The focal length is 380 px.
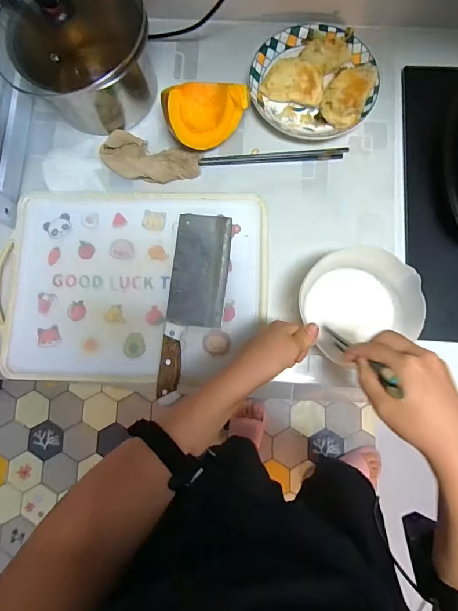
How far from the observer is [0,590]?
28.2cm

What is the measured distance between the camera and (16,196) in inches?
23.29

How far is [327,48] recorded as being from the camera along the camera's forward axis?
1.920 feet

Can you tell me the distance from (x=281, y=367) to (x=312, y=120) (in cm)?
41.3

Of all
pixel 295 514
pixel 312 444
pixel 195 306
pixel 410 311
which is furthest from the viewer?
pixel 312 444

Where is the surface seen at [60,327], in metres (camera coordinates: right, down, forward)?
(-0.248, 0.030, 0.570)

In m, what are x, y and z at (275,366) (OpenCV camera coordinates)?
(0.050, 0.064, 0.417)

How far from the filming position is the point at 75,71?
0.575 m

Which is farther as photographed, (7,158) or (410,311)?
(7,158)

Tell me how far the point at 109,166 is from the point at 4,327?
291 mm

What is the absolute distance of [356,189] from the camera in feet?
1.945

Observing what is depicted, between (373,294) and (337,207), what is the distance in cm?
15.8

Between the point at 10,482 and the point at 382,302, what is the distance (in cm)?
128.8

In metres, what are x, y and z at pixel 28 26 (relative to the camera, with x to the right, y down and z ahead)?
(-0.282, -0.394, 0.529)

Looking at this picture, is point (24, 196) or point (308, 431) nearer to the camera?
point (24, 196)

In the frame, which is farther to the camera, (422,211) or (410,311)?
(422,211)

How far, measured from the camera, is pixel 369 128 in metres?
0.602

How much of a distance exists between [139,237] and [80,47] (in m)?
0.287

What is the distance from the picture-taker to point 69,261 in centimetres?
58.2

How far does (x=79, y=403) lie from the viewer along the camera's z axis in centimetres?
128.4

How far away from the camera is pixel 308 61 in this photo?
0.576m

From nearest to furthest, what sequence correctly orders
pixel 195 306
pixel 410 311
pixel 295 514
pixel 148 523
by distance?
pixel 148 523, pixel 410 311, pixel 195 306, pixel 295 514

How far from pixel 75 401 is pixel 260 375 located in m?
1.054
